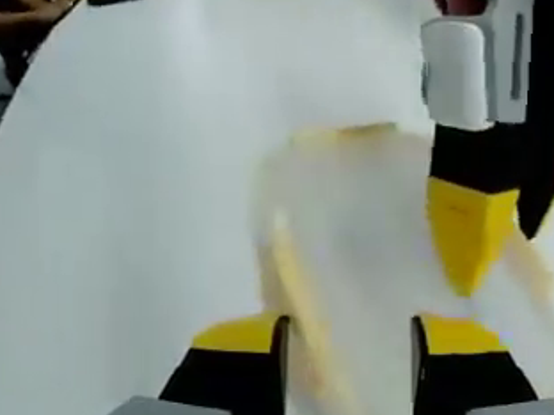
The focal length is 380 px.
What's the range from the camera to the blurred container at (x=356, y=227)?
24.4 centimeters
What is the depth value of the surface at (x=466, y=311)?
20.7 centimeters
If I'm looking through this camera, how far away is the surface at (x=460, y=101)?
9.4 centimeters
How far is it from the surface at (x=460, y=101) over to the blurred container at (x=356, y=227)?
15.6 centimeters
From this vantage point, how far off is the surface at (x=258, y=298)?
21.0 centimeters
Who is nearer to the camera, the surface at (x=490, y=236) or the surface at (x=187, y=314)?
The surface at (x=490, y=236)
